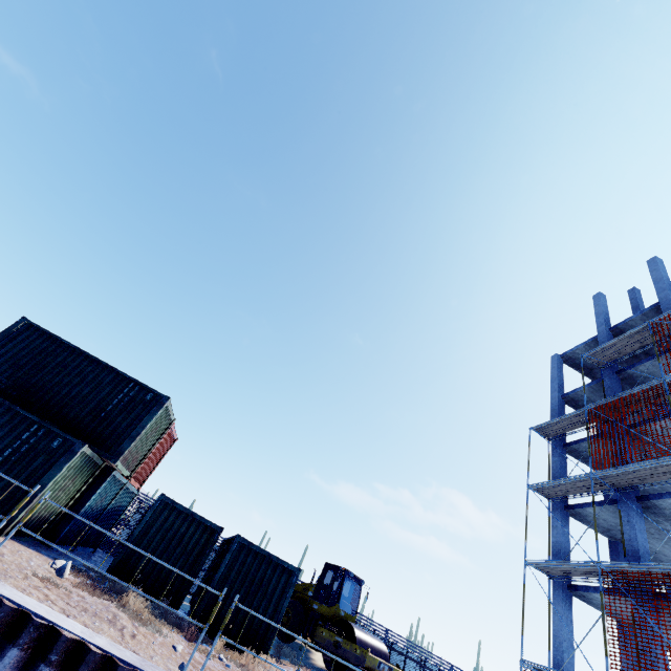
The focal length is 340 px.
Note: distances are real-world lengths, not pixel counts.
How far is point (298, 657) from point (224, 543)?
494cm

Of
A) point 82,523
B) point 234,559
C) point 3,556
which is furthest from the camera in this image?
point 82,523

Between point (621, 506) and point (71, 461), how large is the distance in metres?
23.0

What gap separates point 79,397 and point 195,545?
6311mm

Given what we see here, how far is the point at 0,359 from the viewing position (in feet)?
37.0

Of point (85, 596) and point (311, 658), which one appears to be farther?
point (311, 658)

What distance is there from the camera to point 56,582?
24.1 ft

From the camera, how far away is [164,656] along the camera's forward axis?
6633 millimetres

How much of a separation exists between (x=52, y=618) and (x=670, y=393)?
2358 centimetres

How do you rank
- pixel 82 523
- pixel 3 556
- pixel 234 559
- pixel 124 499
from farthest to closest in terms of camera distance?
1. pixel 124 499
2. pixel 82 523
3. pixel 234 559
4. pixel 3 556

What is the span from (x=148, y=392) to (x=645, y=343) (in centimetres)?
2559

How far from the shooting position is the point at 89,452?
10.1m

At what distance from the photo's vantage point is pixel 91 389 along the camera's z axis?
11.6 m

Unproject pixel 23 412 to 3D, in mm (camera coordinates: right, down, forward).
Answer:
(-8832, 2182, 9500)

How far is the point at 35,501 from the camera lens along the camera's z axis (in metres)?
8.68

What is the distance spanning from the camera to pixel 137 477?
14164mm

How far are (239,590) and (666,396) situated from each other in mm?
20753

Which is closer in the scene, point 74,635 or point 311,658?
point 74,635

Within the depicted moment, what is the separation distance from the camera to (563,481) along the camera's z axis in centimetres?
1775

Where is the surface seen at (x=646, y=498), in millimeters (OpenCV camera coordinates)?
(14774, 7748, 15945)

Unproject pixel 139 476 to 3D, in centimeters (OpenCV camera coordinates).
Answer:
(-832, 600, 1428)

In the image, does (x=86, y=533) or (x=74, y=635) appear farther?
(x=86, y=533)

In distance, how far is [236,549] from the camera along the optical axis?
10.9 metres
